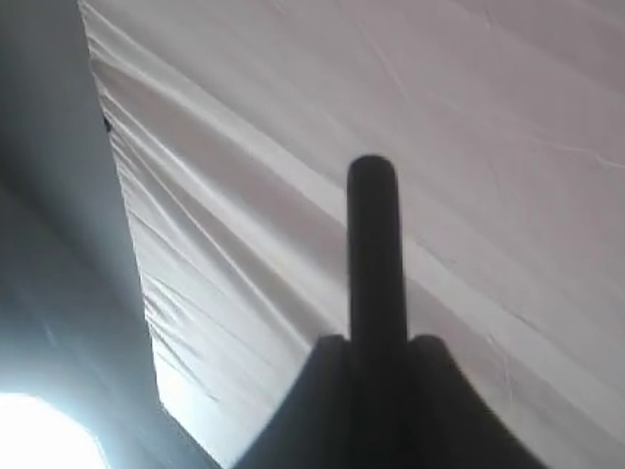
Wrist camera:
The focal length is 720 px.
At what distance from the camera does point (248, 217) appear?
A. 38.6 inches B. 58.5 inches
A
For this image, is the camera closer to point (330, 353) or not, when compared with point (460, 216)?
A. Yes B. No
A
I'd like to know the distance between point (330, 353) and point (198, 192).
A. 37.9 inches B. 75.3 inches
A
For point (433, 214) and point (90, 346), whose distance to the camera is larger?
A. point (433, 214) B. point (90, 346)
B
